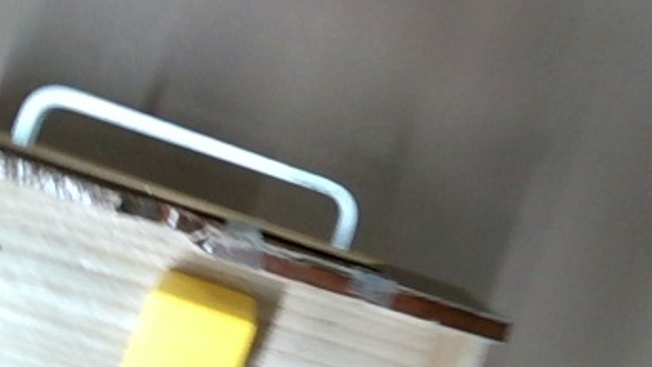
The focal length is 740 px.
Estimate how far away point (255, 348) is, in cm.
39.0
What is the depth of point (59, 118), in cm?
48.1
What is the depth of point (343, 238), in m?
0.39
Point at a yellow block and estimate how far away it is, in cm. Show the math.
Pixel: (194, 333)
Endpoints: (135, 325), (241, 365)
Span in the image = √((241 - 135)² + (365 - 325)²) = 113 px
Actual span ≈ 5.3 cm
Distance from the camera = focal length × actual span / span in the image = 740 × 5.3 / 113 = 34.7 cm
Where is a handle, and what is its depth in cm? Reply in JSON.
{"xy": [346, 227], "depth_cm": 39.1}
